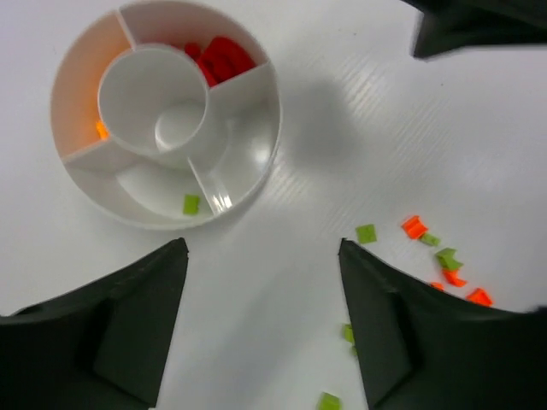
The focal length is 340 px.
Would shifting the orange lego at (413, 226) a little to the right in the picture bring it closer to the lime-green lego at (191, 208) there?
Answer:
no
If the orange lego at (413, 226) is struck on the side facing away from the lime-green lego at (191, 208), which way does it get knocked from the camera's view, right or left?
Answer:
left
